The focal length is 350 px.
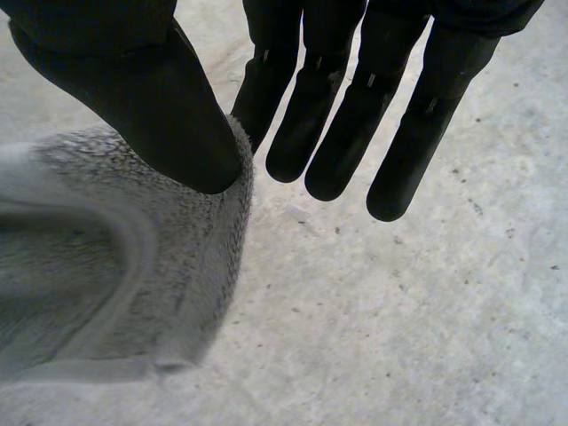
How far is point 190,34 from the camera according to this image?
67.0 cm

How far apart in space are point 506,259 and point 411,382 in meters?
0.282

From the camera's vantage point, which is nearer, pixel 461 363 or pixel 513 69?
pixel 461 363

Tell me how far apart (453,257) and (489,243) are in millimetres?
79

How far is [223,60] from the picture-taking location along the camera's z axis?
2.176 feet

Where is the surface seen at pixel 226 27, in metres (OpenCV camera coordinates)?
(-0.106, -0.360, 0.683)

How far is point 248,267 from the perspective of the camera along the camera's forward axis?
575 mm

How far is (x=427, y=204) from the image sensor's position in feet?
2.091

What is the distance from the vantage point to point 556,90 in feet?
2.409

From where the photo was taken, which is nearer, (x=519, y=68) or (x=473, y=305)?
(x=473, y=305)

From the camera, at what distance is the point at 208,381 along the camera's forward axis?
526 mm

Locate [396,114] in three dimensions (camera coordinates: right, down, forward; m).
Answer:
(0.225, -0.186, 0.680)

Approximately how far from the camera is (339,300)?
1.895ft

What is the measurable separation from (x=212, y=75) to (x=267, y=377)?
1.753ft

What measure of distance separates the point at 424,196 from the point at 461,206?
0.240 feet

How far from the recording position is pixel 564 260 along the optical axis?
0.639m

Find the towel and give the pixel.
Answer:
(134, 267)

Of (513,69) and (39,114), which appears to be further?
(513,69)
